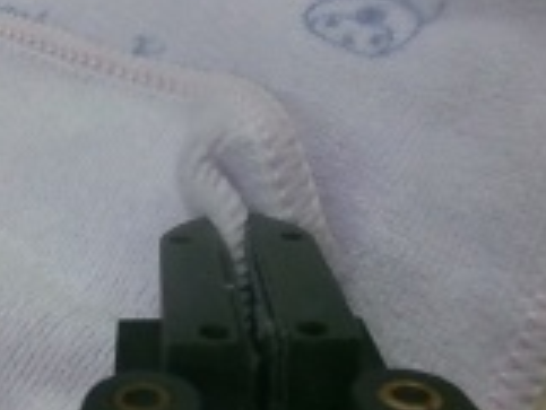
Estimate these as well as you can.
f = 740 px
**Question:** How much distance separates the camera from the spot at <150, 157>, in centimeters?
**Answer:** 12.2 cm

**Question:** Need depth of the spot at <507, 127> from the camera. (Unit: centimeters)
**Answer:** 10.5 cm

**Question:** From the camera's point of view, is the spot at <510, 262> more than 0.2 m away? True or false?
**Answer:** false

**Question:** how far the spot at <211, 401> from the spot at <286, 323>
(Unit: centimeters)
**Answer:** 1.1 cm

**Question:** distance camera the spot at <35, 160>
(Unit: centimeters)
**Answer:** 13.2 cm

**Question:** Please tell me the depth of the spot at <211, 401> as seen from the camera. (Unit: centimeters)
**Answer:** 7.5 cm

